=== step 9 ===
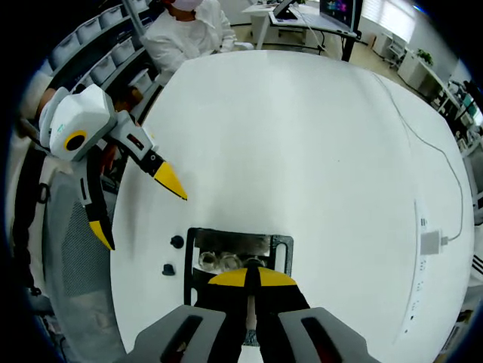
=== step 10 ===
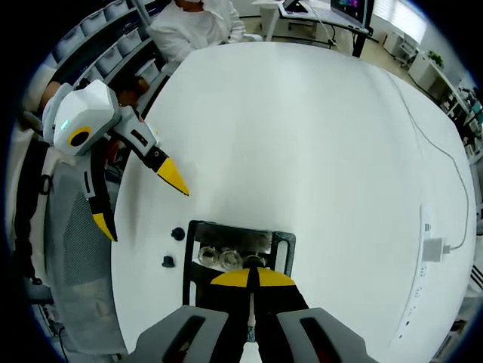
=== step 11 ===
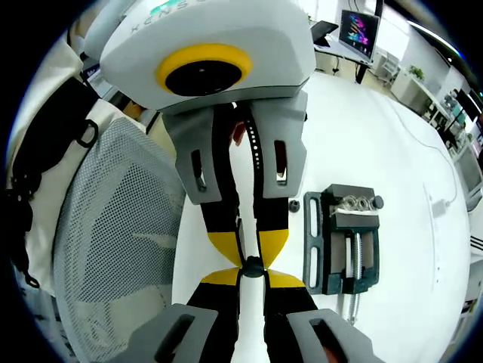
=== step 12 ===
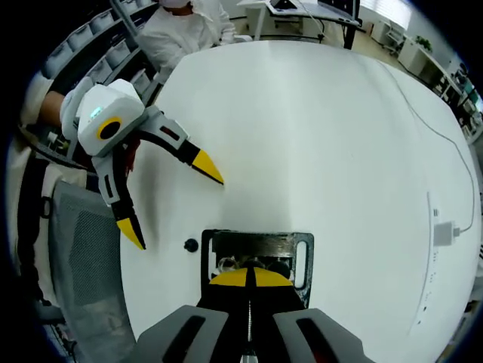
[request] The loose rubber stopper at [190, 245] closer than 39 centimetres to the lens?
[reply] Yes.
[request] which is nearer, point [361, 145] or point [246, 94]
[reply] point [361, 145]
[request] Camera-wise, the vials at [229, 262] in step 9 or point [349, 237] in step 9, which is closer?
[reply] vials at [229, 262] in step 9
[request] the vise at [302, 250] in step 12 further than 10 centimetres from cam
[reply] Yes.
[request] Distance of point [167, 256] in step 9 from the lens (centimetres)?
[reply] 19.7
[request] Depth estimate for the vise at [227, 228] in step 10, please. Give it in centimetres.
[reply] 15.8
